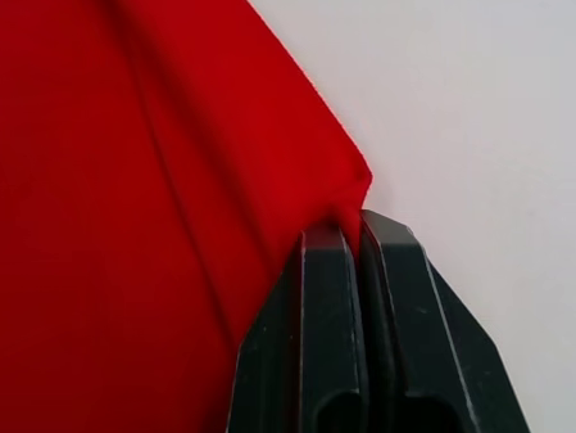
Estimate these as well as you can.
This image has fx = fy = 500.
Input: What's the depth of pixel x=474, y=207 in this frame?
A. 0.077 metres B. 0.112 metres
Output: B
Input: Checking: how far is pixel x=406, y=122 from my camera right now?
A. 0.233 metres B. 0.120 metres C. 0.061 metres
Output: B
Input: Measure how far pixel x=286, y=239 and pixel x=467, y=342 are from each other.
A. 0.041 metres B. 0.019 metres
Output: A
Input: Is pixel x=267, y=148 farther from the camera than pixel x=467, y=342?
A. No B. Yes
Output: B
Input: Checking: how far is pixel x=431, y=199 from my camera right now?
A. 0.070 metres B. 0.170 metres C. 0.109 metres
Output: C
Input: Estimate depth: pixel x=286, y=239.
A. 0.093 metres B. 0.047 metres
Output: A
